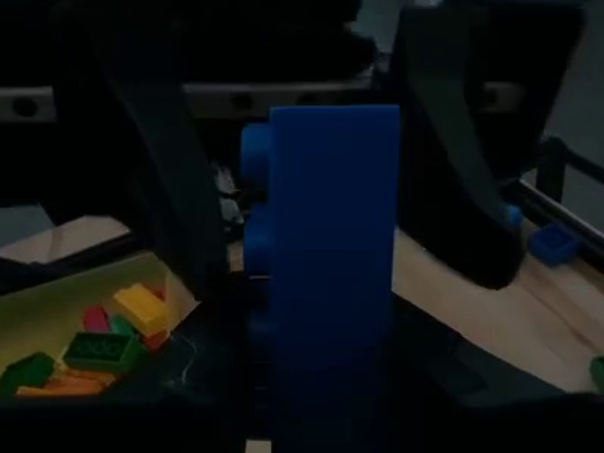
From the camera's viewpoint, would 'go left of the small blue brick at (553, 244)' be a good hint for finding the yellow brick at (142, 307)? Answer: Yes
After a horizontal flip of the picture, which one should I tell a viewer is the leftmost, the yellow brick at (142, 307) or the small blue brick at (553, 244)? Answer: The small blue brick
